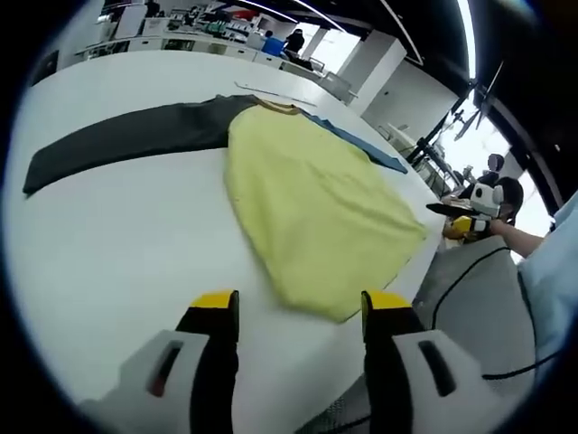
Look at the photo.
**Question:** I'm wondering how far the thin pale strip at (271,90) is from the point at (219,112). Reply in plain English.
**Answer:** Going straight from the point at (219,112) to the thin pale strip at (271,90) covers 295 millimeters.

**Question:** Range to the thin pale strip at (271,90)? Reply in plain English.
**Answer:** The thin pale strip at (271,90) appears at a camera distance of 473 millimeters.

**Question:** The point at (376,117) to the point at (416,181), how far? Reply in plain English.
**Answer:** The point at (376,117) and the point at (416,181) sit about 4628 millimeters from each other.

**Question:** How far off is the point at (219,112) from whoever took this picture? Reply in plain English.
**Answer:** The point at (219,112) sits 257 millimeters from the camera.

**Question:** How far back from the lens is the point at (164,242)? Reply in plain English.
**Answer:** The point at (164,242) lies at roughly 116 millimeters from the camera.

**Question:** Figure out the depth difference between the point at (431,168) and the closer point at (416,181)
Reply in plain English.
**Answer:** Relative to the point at (416,181), the point at (431,168) is further back by 1041 millimeters.

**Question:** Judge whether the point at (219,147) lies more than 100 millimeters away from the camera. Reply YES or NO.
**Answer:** YES

